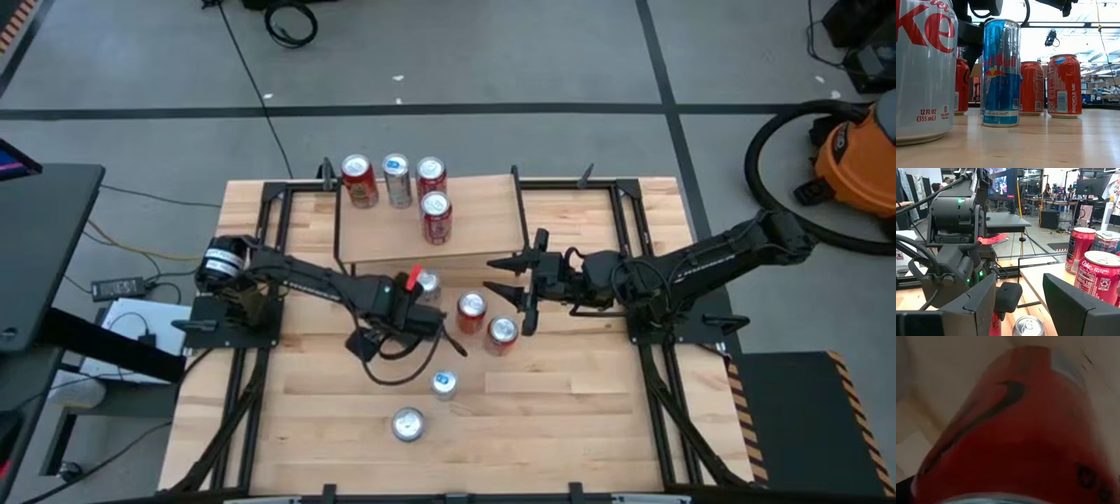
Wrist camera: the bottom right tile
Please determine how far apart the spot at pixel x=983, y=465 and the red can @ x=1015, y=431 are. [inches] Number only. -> 0.6
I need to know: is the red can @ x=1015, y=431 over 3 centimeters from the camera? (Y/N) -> Y
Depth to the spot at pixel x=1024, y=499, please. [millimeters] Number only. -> 66
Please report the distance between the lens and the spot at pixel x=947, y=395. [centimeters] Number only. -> 17.9
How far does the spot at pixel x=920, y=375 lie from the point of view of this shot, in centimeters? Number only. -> 17.6
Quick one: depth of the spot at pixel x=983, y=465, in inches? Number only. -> 2.8
